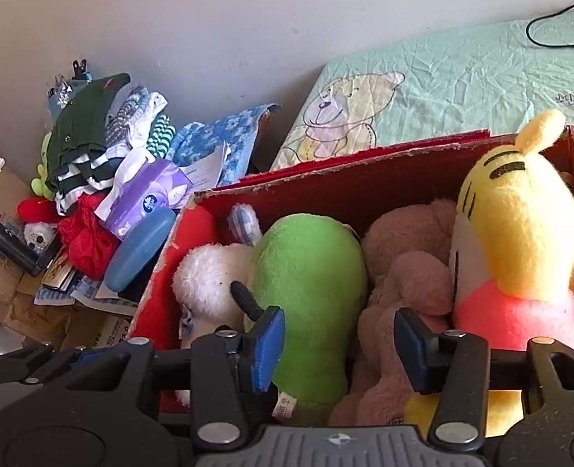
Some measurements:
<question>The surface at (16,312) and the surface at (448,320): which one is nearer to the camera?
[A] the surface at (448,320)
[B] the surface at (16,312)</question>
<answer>A</answer>
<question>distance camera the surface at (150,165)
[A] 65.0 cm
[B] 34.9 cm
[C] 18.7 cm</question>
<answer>A</answer>
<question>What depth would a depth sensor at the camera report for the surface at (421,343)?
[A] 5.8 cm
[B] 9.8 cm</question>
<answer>B</answer>
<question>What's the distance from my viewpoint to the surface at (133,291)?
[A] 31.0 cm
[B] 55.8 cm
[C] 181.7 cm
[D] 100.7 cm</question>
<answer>B</answer>
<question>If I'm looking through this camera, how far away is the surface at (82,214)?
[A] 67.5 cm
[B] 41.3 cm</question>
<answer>A</answer>
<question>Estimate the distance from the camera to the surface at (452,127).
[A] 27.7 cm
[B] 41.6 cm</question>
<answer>B</answer>
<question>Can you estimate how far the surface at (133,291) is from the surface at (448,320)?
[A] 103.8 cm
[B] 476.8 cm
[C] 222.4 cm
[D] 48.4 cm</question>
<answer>D</answer>
